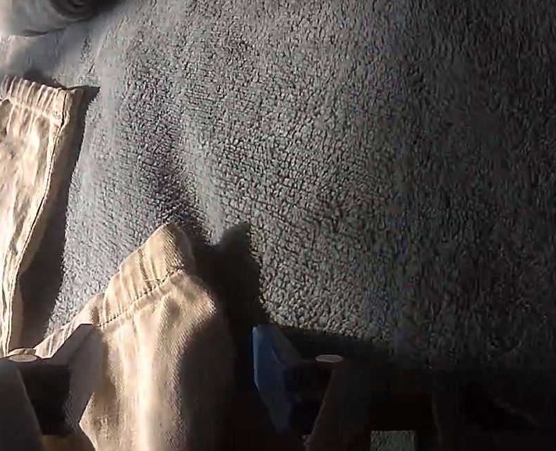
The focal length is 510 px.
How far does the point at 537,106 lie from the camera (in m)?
0.112

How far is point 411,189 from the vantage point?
0.130m

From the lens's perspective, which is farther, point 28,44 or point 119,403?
point 28,44

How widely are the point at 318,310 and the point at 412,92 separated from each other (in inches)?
2.51

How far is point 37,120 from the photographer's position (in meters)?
0.300

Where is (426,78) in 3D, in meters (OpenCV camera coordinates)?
(0.041, -0.039, 0.133)

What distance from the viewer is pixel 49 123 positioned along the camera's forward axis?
11.15 inches

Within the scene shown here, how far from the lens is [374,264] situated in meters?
0.132

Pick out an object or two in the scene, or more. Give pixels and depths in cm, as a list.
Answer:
- grey bed cover (426,83): 13.3 cm

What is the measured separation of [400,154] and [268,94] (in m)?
0.057

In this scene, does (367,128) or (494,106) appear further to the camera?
(367,128)

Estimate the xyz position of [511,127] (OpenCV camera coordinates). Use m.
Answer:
(0.057, -0.023, 0.116)

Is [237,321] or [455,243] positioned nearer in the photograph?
[455,243]

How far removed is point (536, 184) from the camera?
10.9 cm

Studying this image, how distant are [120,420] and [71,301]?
3.76 inches

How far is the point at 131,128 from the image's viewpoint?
21.6 cm

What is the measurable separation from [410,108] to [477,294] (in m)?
0.052

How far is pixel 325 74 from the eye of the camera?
15.5 centimetres
